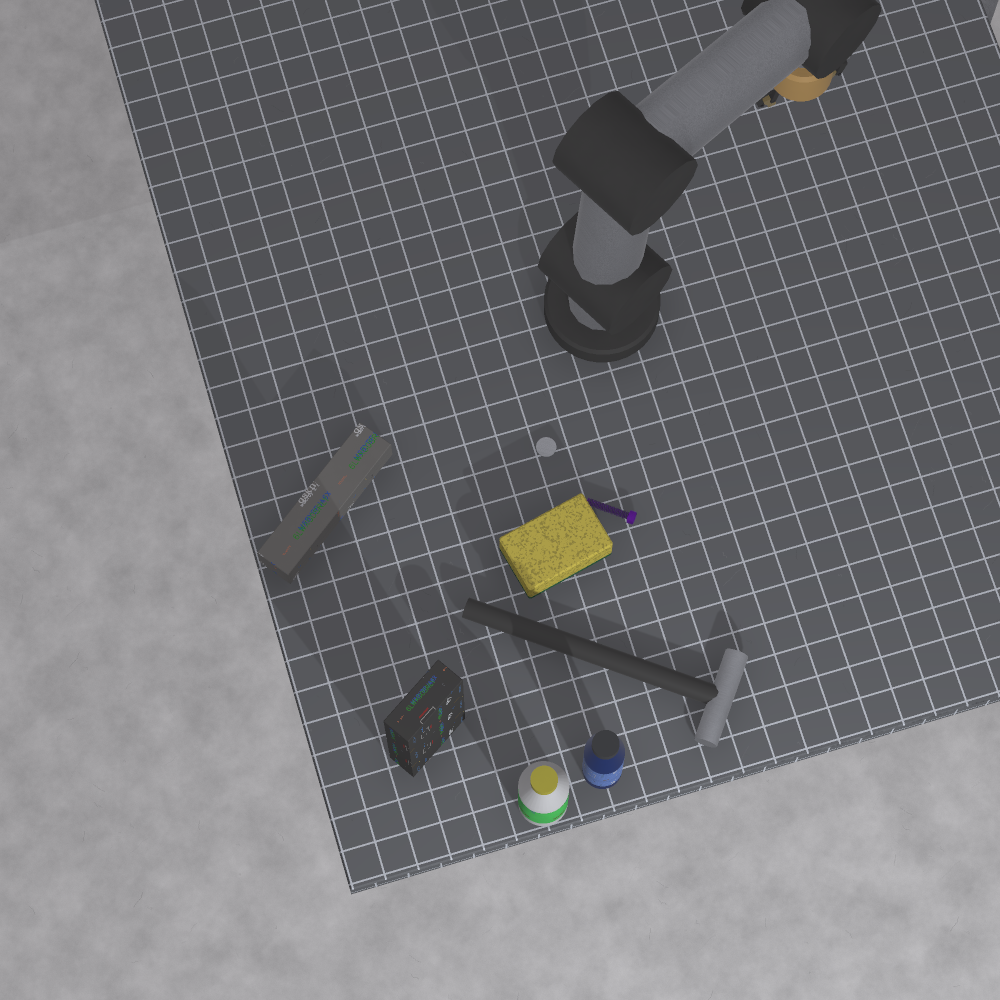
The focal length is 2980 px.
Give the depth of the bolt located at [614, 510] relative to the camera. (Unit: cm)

343

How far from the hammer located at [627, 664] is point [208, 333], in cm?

63

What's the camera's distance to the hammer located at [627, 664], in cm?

336

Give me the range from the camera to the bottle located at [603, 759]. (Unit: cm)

323

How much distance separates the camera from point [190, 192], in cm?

356

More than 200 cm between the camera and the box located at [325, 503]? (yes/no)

yes

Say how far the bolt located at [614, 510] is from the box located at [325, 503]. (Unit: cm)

33

